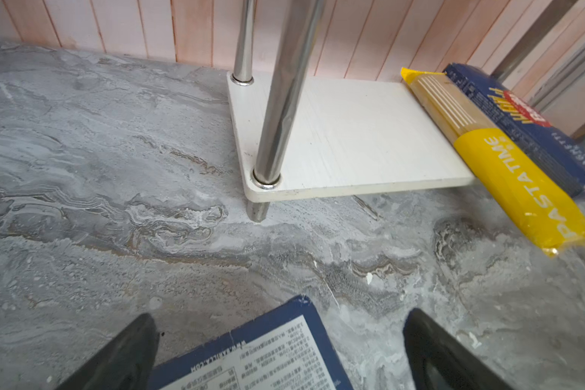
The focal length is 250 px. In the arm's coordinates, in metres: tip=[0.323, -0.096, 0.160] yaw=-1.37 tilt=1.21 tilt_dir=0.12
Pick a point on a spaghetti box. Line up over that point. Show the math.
Spaghetti box: pixel (565, 161)
Where the gripper would land: (253, 364)
Offset right in the image: about 0.382 m
Offset up in the image: about 0.203 m
Image right, in the arm's axes = (cos(yaw), sin(yaw)) = (cos(-1.37), sin(-1.37)) = (0.199, -0.980)
Image up, in the arm's axes = (-sin(yaw), cos(yaw)) = (0.980, 0.199)
Move = offset right * image right + offset up * image up = 0.382 * (0.199, -0.980) + 0.203 * (0.980, 0.199) = (0.275, -0.334) m
New position = tip + move = (0.323, -0.096) + (0.275, -0.334) = (0.598, -0.430) m
Distance to move = sqrt(0.275^2 + (-0.334)^2) = 0.433 m
Lined up to begin with (within 0.02 m)? 0.433 >= 0.02, so no
